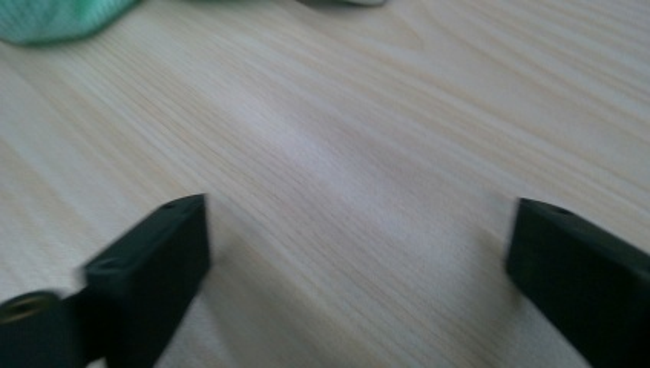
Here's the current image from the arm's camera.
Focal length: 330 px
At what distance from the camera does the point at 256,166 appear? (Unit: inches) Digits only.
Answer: 4.5
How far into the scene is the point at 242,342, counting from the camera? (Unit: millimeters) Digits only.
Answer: 92
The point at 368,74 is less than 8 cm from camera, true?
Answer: No.
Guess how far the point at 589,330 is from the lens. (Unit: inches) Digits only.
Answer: 2.5
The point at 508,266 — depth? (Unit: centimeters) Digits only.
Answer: 9.8
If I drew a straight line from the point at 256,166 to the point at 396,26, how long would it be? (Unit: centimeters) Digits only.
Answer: 8.5
